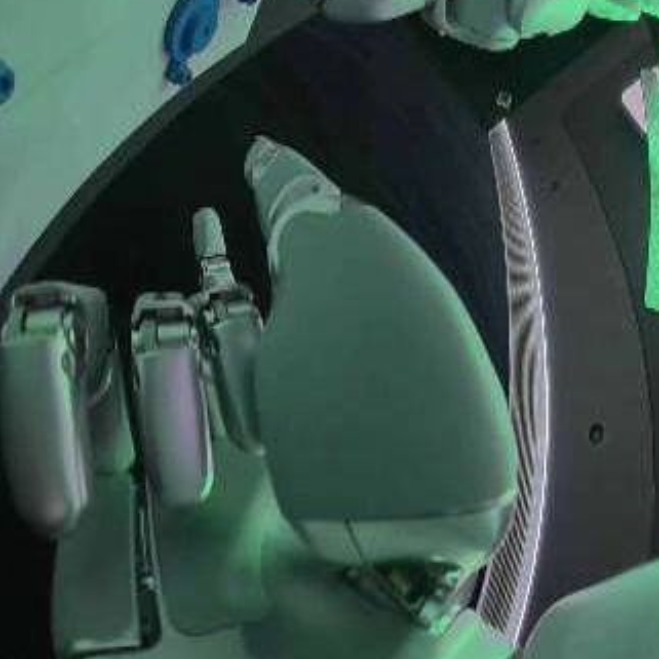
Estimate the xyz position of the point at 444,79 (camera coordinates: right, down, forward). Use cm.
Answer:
(96.0, -148.5, 169.0)

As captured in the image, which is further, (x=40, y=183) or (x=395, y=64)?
(x=395, y=64)

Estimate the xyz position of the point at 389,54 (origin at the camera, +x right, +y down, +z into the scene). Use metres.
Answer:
(0.400, -1.251, 1.267)

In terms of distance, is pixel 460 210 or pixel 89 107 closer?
pixel 89 107

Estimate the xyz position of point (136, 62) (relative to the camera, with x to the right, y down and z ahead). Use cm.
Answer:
(-13.7, -15.1, 12.6)

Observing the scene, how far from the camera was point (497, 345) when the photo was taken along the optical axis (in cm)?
127.5

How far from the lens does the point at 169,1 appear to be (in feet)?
0.365

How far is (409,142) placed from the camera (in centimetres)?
114.1

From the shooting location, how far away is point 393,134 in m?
1.073

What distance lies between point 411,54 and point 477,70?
78.6cm

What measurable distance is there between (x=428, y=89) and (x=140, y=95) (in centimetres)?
183.9

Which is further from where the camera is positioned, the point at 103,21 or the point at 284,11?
the point at 284,11

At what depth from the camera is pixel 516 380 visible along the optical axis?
4.141 ft

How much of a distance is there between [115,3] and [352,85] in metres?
1.164

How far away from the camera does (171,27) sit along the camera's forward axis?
0.421ft

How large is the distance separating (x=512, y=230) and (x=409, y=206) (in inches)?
39.35

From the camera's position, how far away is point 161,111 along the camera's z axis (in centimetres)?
20.8

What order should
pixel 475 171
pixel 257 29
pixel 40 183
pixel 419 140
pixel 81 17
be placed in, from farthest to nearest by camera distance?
1. pixel 475 171
2. pixel 419 140
3. pixel 257 29
4. pixel 40 183
5. pixel 81 17

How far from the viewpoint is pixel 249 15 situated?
0.232 m

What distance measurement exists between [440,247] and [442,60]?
5.643 ft

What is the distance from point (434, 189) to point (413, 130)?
27.3 cm

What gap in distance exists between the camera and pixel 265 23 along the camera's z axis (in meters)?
0.295

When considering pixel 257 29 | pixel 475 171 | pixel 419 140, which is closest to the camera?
pixel 257 29
